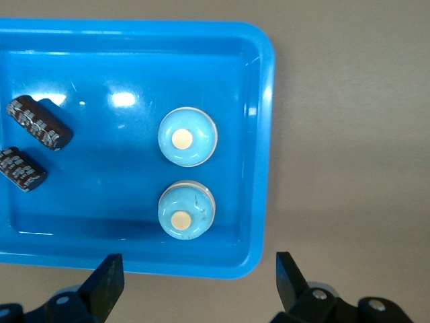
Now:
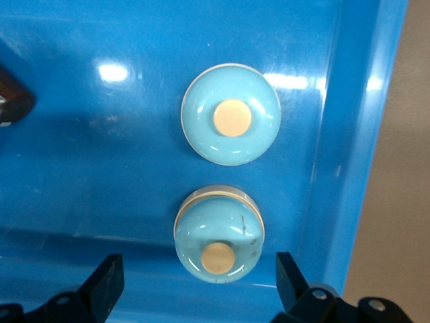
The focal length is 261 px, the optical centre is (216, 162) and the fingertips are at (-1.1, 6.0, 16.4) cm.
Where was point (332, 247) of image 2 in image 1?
[252, 214]
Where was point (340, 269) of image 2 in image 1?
[259, 229]
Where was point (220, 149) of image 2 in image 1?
[181, 157]
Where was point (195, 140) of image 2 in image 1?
[167, 153]
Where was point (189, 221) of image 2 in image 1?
[165, 200]
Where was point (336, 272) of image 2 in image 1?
[257, 231]
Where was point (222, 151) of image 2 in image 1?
[183, 158]
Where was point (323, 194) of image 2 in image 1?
[247, 181]
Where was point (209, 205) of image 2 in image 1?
[177, 191]
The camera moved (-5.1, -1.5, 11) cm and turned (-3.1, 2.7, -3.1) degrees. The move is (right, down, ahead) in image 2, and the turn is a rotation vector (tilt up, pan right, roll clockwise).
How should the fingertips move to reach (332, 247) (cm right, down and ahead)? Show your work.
In image 1: (252, 214)
Lens distortion: small
Without the rotation = (252, 214) rotated by (3.1, -2.7, 3.1) degrees = (237, 201)
Shift in x = 237 − 332 = -95 px
Pixels from centre = 237 − 216 = 21 px
Depth = (focal length × move right − pixels from centre × move ahead) ÷ shift = (261 × (-5.1) − 21 × 11) ÷ (-95) = (-1331.1 − 231) ÷ (-95) = -1562.1 ÷ (-95) = 16.4 cm
Right of the camera = (x − centre x) × depth ÷ focal length = (332 − 216) × 16.4 ÷ 261 = 7.3 cm
Down from the camera = (y − centre y) × depth ÷ focal length = (247 − 162) × 16.4 ÷ 261 = 5.3 cm
Offset = (right, down, depth) − fingertips = (7.3, 5.3, 16.4) − (-1.1, 6.0, 16.4) = (8.4, -0.7, 0.0) cm
If I closed now, would that point be between the fingertips? no
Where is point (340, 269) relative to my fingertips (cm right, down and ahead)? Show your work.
In image 1: (259, 229)
Lens distortion: small
Without the rotation = (259, 229) rotated by (3.1, -2.7, 3.1) degrees = (243, 216)
Shift in x = 243 − 340 = -97 px
Pixels from centre = 243 − 216 = 27 px
Depth = (focal length × move right − pixels from centre × move ahead) ÷ shift = (261 × (-5.1) − 27 × 11) ÷ (-97) = (-1331.1 − 297) ÷ (-97) = -1628.1 ÷ (-97) = 16.8 cm
Right of the camera ≈ 8.1 cm
Down from the camera ≈ 7.0 cm
Offset = (right, down, depth) − fingertips = (8.1, 7.0, 16.8) − (-1.1, 6.0, 16.4) = (9.2, 1.0, 0.4) cm
If I closed now, would that point be between the fingertips? no
